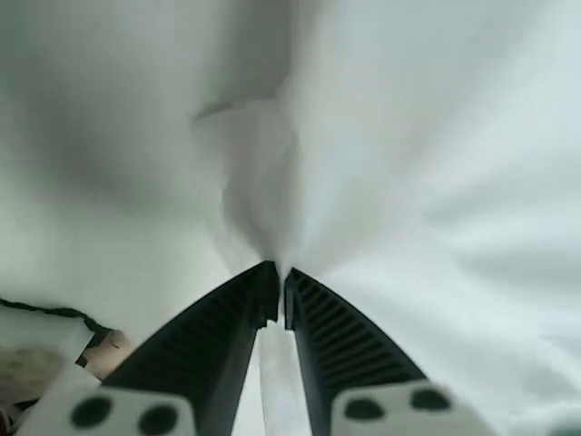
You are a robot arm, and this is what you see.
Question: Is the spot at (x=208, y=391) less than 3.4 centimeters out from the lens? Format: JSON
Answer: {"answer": false}

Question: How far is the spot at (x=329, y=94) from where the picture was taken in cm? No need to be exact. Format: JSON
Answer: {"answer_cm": 11}

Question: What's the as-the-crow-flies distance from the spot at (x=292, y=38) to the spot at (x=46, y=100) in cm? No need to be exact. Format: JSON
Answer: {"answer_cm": 7}

